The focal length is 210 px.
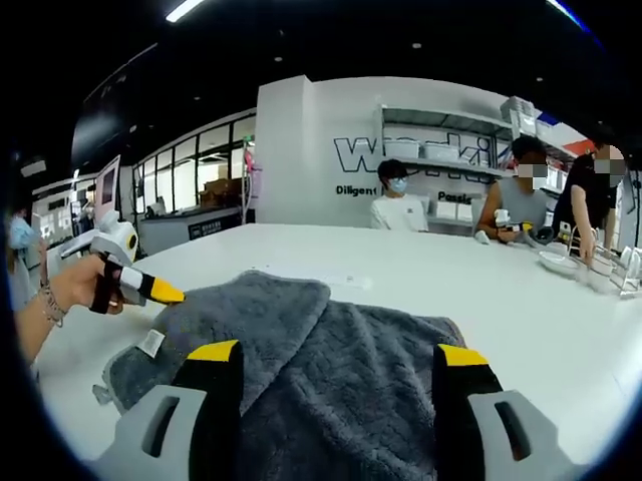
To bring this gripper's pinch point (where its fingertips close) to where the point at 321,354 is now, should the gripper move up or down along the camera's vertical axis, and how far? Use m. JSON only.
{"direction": "down", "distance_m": 0.060}

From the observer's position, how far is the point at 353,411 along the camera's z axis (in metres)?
0.14

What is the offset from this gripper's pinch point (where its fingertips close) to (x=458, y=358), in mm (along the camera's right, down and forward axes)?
(53, 0, -44)

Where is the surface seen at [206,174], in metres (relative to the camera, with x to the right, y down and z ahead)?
(-2.561, -1.519, 3.517)

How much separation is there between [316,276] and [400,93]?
2.77 meters

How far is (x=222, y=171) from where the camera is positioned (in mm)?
3418

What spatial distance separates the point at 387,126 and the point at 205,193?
8.493 ft

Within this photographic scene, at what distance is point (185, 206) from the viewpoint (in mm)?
3801

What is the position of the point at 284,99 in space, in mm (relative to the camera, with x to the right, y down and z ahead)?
(-644, -1987, 2223)

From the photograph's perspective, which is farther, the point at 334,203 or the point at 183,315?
the point at 334,203

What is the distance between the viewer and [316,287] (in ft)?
1.11

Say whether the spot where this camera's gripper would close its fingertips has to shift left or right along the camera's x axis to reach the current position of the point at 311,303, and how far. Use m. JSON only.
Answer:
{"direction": "left", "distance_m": 0.043}

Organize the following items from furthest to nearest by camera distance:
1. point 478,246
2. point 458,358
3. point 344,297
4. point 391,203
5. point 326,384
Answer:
1. point 391,203
2. point 478,246
3. point 344,297
4. point 326,384
5. point 458,358

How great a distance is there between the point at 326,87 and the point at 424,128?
1412 millimetres

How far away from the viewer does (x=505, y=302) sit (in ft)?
1.00

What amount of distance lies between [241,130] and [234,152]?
434 mm

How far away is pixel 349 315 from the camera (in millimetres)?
292

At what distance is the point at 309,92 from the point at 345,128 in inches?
29.24

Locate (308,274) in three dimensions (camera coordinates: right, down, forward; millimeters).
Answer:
(-54, 53, 461)

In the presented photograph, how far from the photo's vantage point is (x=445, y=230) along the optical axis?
87.68 inches

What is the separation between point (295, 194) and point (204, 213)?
1152mm

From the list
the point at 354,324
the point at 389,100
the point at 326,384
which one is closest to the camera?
the point at 326,384

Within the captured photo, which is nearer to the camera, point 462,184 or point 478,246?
point 478,246

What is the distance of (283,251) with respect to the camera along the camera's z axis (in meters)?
0.62

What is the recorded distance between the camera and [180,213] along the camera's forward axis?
1912mm

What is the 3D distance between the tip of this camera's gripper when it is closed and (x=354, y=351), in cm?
11.0

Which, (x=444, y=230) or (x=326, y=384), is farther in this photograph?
(x=444, y=230)
